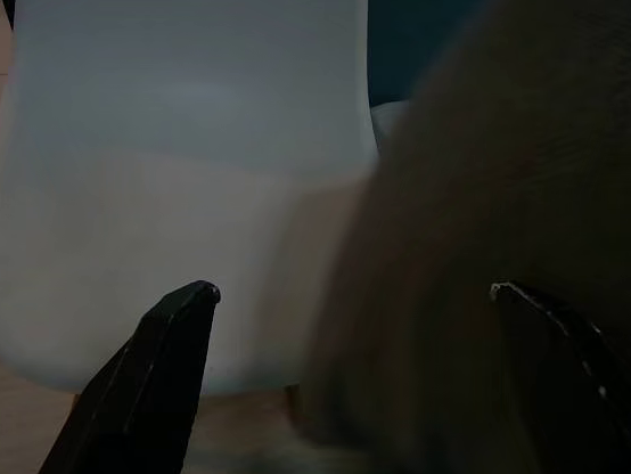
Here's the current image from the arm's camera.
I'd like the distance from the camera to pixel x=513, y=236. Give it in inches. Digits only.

4.1

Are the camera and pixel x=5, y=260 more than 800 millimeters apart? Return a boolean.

False

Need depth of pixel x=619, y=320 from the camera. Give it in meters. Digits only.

0.084

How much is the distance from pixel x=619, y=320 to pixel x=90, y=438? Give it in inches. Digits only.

3.6

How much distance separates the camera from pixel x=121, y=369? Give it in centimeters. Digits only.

7.5

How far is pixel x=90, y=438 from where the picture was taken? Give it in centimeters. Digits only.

6.5

